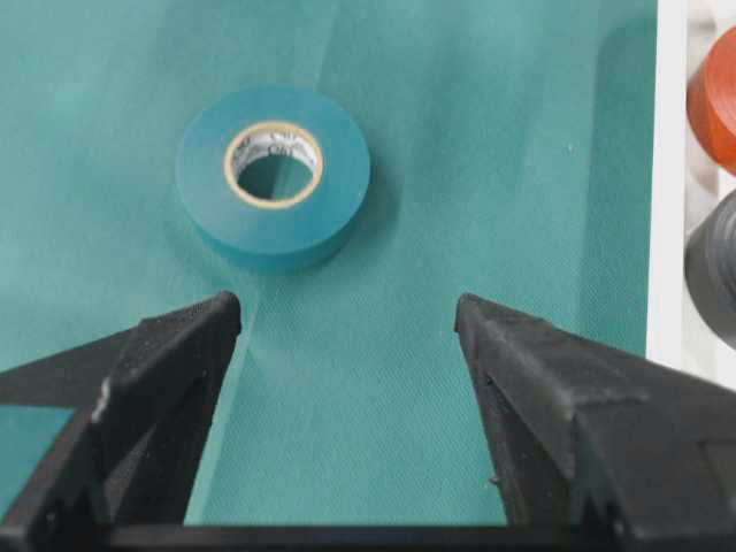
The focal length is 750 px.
The real-world width of the teal roll is close to 7.1 cm.
The distance between the lens and the teal roll is 27.9 cm.
